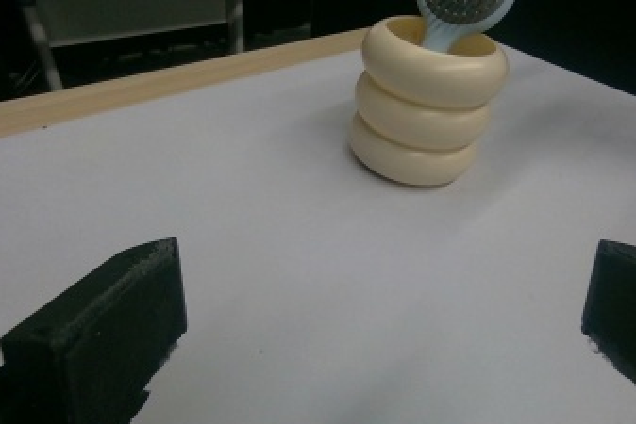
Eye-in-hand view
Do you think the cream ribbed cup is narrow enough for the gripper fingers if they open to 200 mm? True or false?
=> true
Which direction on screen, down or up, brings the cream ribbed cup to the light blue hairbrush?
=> up
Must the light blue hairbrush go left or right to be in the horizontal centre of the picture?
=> left
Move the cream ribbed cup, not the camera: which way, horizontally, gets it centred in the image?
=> left
